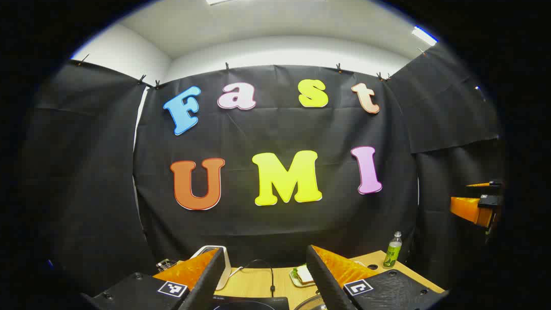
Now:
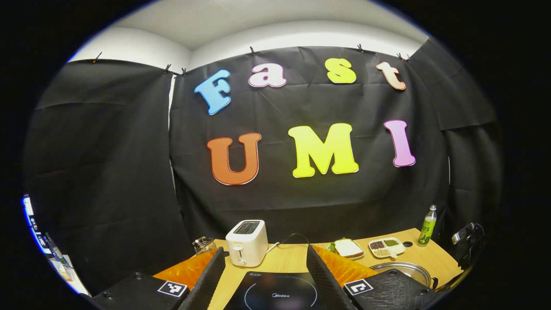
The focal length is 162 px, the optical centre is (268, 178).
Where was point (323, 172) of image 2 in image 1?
[286, 200]
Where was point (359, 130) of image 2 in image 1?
[325, 157]
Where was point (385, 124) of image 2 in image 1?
[352, 151]
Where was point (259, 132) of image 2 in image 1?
[223, 158]
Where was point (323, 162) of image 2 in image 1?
[286, 191]
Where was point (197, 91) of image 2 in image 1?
[165, 107]
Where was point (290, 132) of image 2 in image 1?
[254, 159]
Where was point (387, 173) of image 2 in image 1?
[351, 200]
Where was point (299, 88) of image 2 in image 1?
[268, 112]
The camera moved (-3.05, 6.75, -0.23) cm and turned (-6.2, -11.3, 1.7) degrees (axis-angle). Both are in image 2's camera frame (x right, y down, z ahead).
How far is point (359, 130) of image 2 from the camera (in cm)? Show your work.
Match in image 1: (325, 157)
Lens distortion: too large to triangulate
Depth ≈ 72.6 cm
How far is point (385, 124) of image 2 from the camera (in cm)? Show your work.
Match in image 1: (352, 151)
Lens distortion: too large to triangulate
Depth ≈ 67.2 cm
